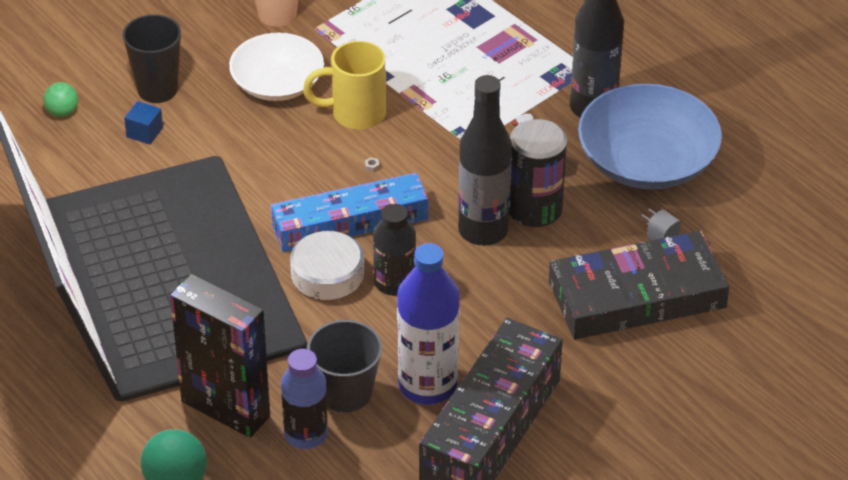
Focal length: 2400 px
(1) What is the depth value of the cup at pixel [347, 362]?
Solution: 2.69 m
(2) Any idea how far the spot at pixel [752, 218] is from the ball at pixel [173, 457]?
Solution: 0.78 m
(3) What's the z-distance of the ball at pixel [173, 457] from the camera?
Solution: 2.53 m
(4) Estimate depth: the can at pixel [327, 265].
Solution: 2.77 m
